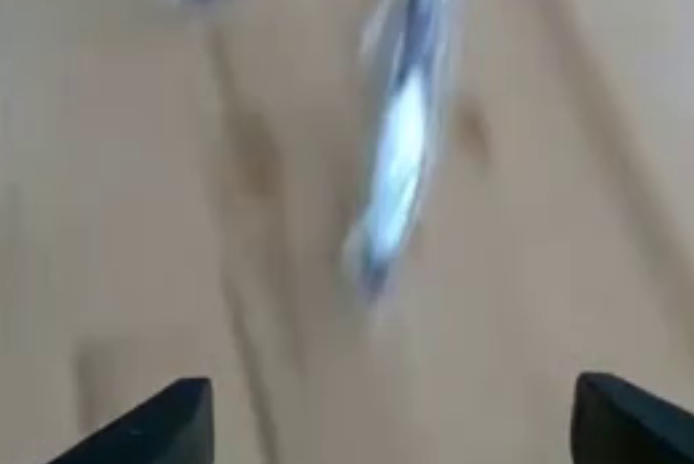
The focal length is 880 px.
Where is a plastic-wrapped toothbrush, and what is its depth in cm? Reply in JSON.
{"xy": [408, 36], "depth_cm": 27.3}
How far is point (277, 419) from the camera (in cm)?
22.4
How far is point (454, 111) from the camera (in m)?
0.270
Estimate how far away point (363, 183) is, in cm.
25.7
